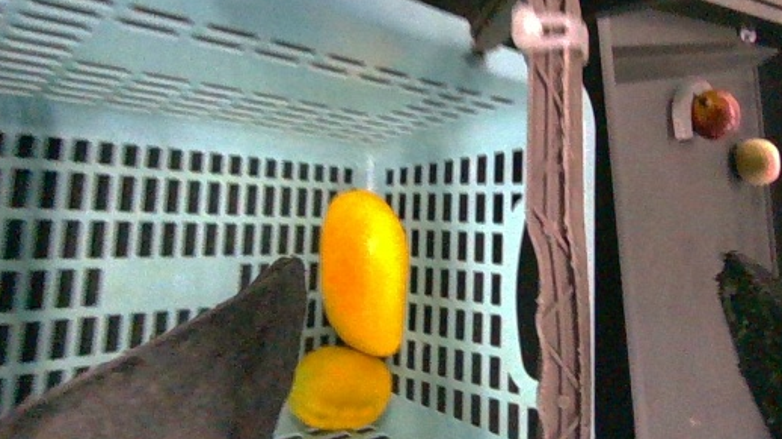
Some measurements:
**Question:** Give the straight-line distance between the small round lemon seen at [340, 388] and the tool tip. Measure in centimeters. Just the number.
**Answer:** 35.6

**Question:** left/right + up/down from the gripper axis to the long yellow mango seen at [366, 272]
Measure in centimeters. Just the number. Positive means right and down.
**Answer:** [-6.6, 22.0]

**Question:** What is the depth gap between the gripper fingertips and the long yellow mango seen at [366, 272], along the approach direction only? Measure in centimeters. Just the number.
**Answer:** 24.6

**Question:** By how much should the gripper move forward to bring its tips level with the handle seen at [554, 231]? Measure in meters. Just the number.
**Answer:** 0.060

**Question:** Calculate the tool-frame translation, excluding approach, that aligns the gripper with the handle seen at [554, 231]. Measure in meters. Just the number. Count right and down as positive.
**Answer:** [0.022, 0.038]

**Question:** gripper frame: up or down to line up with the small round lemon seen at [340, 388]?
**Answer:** down

